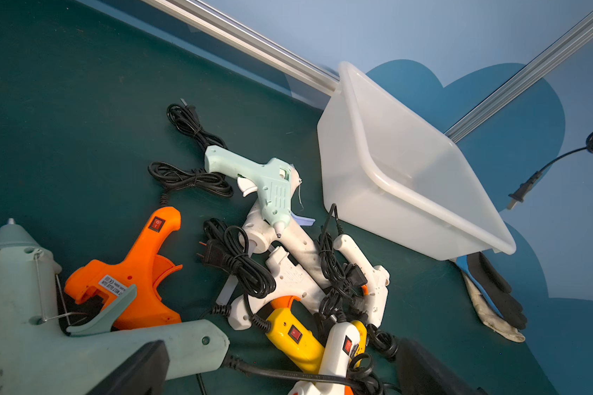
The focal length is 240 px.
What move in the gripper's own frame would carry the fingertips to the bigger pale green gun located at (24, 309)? It's 161 millimeters to the left, 31 millimeters down and 39 millimeters forward.
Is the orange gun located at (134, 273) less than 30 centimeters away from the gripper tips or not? yes
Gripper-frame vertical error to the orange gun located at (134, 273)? In the tool frame, the vertical correction needed to align with the orange gun located at (134, 273) is 49 millimeters down.
